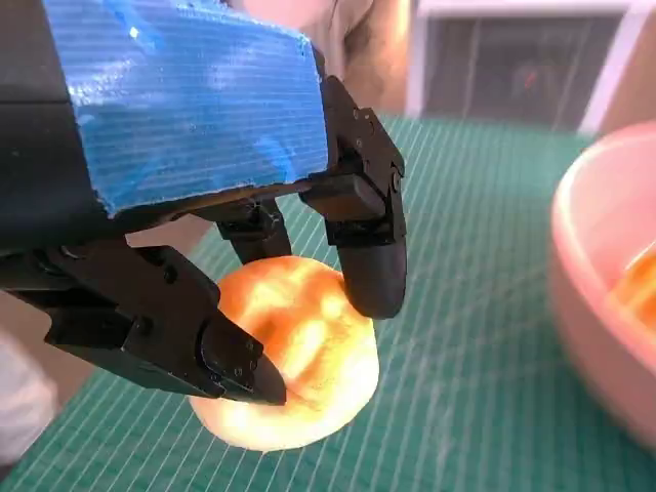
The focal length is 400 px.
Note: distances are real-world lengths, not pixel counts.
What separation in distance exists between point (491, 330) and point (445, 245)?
0.246 ft

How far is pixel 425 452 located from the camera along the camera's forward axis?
0.20 m

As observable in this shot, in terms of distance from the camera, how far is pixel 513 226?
0.30 m

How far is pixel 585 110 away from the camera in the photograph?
1.22m

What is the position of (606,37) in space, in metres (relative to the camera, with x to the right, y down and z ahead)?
(0.752, -0.568, 1.071)

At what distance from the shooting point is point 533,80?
1.22m

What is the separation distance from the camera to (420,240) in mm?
301

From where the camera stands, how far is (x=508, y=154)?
1.199 feet

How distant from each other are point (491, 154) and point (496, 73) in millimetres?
1057

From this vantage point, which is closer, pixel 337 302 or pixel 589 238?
pixel 337 302

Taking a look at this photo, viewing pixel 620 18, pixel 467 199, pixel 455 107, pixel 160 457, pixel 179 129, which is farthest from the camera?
pixel 455 107

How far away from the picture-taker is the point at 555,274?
0.17 m

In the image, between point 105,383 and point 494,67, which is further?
point 494,67

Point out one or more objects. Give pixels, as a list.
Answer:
- round bread roll (293, 355)

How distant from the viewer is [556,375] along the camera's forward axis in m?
0.22

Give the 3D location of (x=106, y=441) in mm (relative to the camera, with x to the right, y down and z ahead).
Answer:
(-120, 105, 217)

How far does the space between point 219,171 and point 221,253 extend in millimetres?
258

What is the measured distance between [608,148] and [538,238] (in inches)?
3.69
